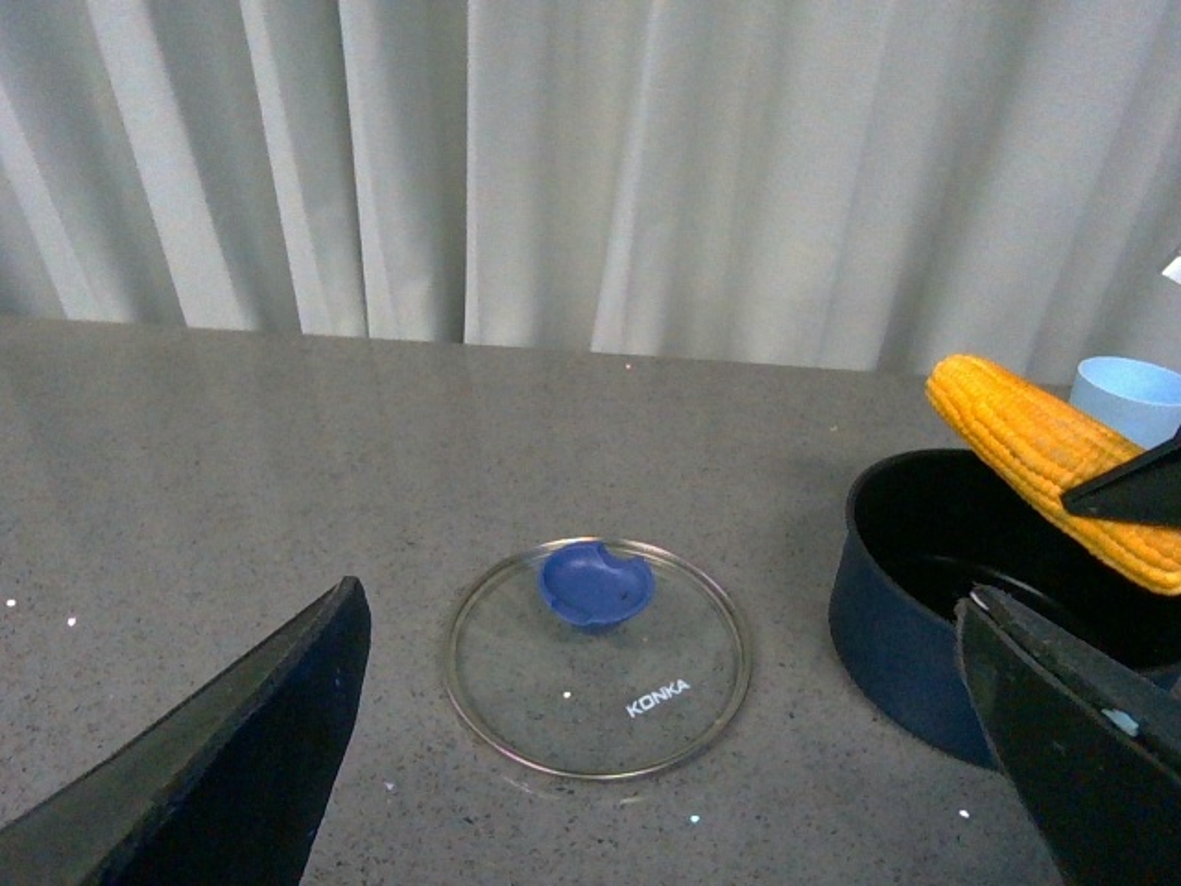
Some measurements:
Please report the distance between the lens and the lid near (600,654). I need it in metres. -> Close to 0.407 metres.
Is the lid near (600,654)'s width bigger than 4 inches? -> yes
